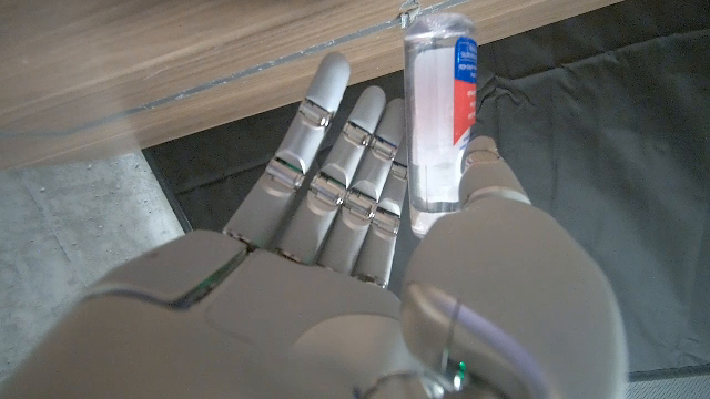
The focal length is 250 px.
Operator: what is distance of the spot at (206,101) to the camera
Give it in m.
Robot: 0.33 m.
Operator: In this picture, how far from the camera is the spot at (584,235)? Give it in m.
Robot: 0.57 m.
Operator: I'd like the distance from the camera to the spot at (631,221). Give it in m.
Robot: 0.55 m.
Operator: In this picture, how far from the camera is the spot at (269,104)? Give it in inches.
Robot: 18 in.
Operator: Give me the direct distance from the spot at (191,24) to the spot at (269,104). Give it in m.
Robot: 0.31 m.
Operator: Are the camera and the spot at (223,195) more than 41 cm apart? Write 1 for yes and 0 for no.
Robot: 1
